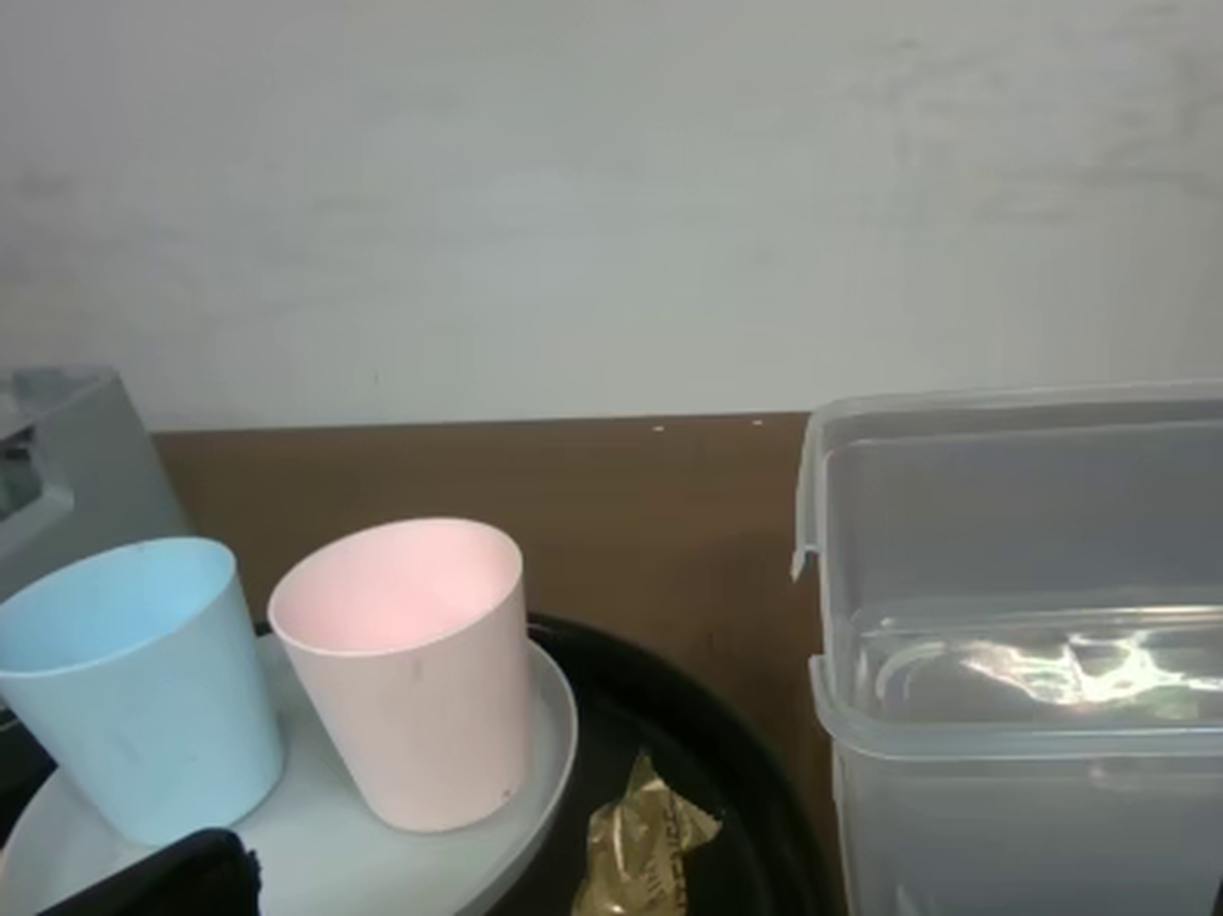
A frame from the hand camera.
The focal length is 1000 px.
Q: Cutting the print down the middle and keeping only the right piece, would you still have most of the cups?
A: no
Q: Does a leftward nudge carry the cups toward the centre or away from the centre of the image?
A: away from the centre
